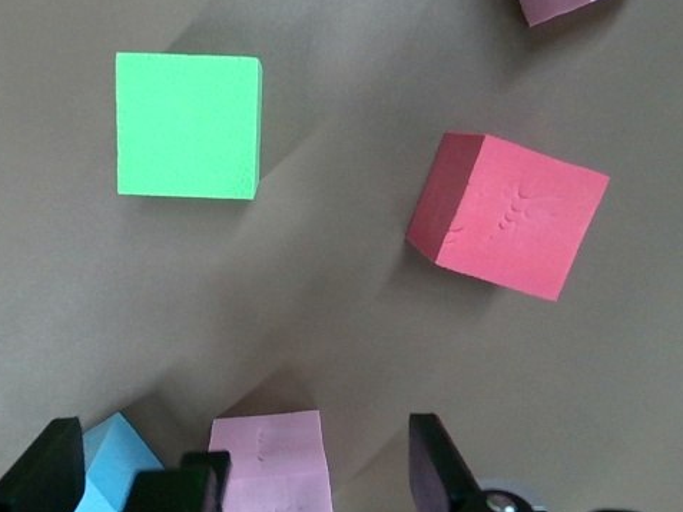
If a box is put right beside the green block located at 188,107 on its left-hand side in the picture, is it horizontally closer to the pink foam cube located at 503,213 than the green block located at 188,107 is? Answer in JSON.
Answer:
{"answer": "no"}
Suppose a gust pushed the green block located at 188,107 rightward in the camera's view. Would that bring it nearer to the pink foam cube located at 503,213 side to side? Answer in JSON.
Answer:
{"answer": "yes"}
